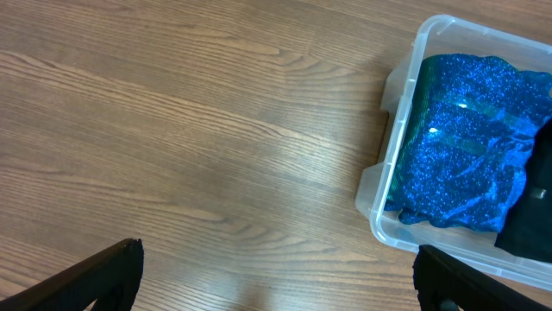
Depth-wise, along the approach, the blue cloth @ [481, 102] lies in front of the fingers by 248mm.
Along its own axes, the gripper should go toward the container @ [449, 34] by 209mm right and 56mm up.
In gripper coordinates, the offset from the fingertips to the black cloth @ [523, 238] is 306mm right, 171mm down and 194mm forward.
